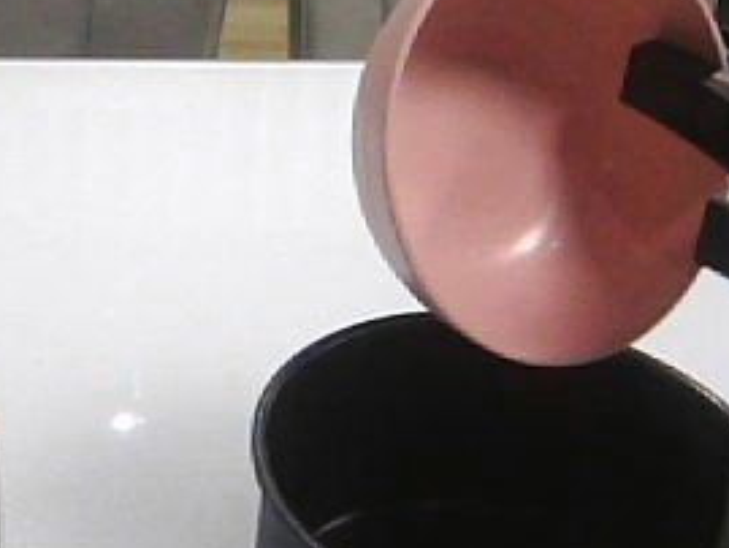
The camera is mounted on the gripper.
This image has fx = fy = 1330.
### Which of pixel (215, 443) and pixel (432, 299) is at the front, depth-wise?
Pixel (432, 299)

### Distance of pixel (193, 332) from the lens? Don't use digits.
Sixty-three centimetres

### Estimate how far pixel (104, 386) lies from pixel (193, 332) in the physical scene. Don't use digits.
Six centimetres

